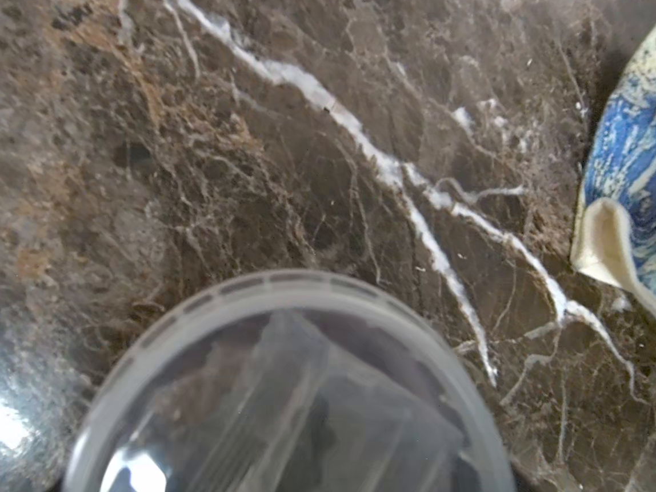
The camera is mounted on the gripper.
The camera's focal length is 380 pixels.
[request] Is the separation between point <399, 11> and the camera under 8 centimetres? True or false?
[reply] false
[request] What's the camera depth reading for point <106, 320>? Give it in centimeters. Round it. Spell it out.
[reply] ten centimetres
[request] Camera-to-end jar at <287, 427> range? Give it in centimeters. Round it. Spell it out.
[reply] six centimetres
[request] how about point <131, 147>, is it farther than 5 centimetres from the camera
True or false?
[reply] true
